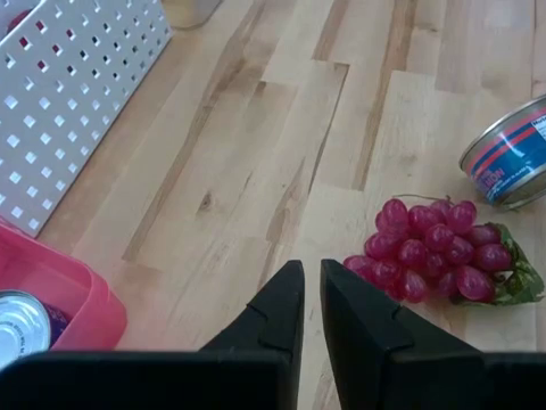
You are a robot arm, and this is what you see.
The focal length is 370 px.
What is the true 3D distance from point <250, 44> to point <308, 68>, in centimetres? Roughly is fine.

It's about 8 cm.

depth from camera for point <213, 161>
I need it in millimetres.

Roughly 342 mm from the viewpoint.

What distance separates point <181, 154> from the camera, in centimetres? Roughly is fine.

The depth is 35 cm.

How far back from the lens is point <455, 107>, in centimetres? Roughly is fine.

The camera is 35 cm from point <455, 107>.

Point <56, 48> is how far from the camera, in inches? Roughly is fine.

Close to 12 in.

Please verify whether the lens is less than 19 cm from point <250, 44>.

no

